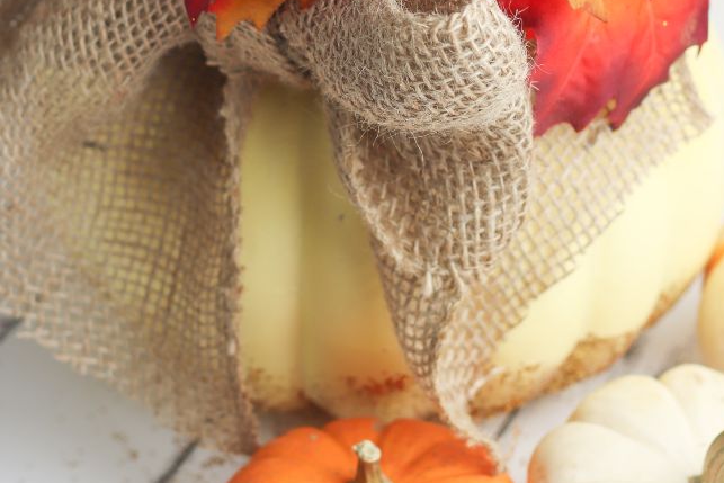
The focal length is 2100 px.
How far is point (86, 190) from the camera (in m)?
0.895
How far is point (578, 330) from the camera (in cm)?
88.7
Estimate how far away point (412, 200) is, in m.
0.802
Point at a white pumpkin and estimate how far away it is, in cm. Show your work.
Position in the image: (342, 284)
Endpoints: (244, 291), (711, 242)
Span in pixels = sqrt((711 - 244)^2 + (291 - 242)^2) = 470 px
True span: about 19.5 cm
Distance from the camera = focal length * true span / span in pixels = 2100 * 19.5 / 470 = 87.1 cm
